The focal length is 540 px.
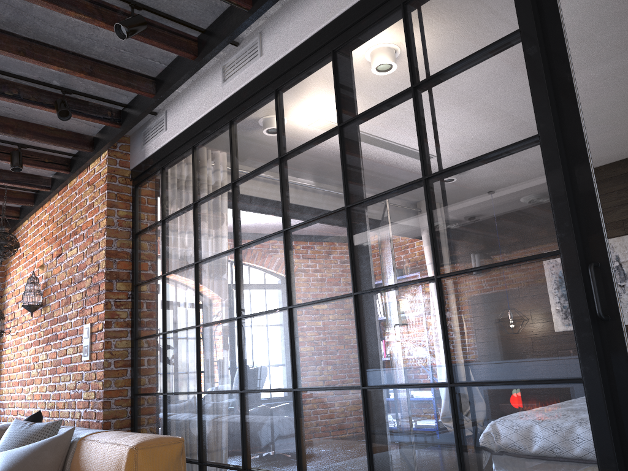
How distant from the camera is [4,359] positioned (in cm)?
563

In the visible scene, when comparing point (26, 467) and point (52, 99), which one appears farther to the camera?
point (52, 99)

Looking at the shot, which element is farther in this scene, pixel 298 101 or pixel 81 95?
pixel 81 95

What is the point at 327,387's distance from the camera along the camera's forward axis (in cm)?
231

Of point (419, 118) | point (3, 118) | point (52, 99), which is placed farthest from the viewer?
point (3, 118)

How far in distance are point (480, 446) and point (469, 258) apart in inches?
24.3

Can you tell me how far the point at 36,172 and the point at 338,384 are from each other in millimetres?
3712

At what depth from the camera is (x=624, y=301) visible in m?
5.33

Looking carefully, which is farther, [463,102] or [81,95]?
[81,95]

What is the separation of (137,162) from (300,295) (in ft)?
6.91

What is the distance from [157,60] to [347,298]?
75.3 inches

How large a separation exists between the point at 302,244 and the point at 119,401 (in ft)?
6.55

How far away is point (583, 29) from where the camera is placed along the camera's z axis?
3.21 metres

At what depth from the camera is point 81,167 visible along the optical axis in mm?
4276

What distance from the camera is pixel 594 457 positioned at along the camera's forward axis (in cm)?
151

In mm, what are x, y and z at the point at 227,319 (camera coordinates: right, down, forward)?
(-470, 434, 2943)

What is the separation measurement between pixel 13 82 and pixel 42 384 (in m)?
2.60

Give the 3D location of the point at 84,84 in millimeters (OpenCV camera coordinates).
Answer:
(-1435, -965, 3406)

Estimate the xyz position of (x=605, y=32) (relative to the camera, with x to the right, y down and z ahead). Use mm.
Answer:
(1743, -1236, 3250)

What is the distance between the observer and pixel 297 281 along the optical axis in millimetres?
2544

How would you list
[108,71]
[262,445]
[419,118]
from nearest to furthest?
[419,118] < [262,445] < [108,71]

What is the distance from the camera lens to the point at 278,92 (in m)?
2.81

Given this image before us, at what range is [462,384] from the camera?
1.82 meters
